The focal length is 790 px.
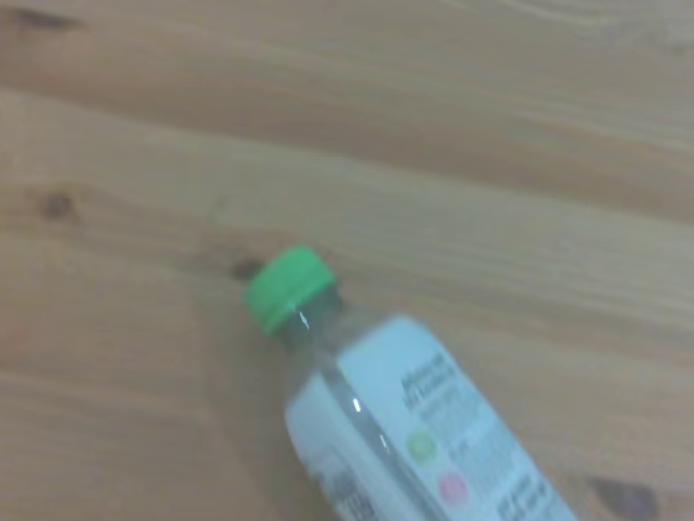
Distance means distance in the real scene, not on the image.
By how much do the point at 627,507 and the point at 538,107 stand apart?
0.172 meters

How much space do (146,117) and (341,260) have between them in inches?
3.95

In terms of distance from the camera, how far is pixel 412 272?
31.9 cm

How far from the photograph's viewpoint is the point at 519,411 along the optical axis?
1.001ft

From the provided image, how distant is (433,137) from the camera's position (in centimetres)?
34.2

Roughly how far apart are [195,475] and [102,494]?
0.104 ft

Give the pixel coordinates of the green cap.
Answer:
(289,288)

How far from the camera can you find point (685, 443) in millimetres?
308

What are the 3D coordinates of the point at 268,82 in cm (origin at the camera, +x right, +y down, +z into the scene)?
(-3.4, -7.6, 34.0)

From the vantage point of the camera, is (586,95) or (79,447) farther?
(586,95)

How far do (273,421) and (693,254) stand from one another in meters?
0.190

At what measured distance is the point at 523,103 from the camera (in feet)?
1.165

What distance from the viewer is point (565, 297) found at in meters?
0.325

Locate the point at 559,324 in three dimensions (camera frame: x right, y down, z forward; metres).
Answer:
(0.085, 0.026, 0.320)

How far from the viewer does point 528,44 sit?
0.366m

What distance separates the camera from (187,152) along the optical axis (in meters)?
0.323

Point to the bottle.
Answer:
(426, 454)
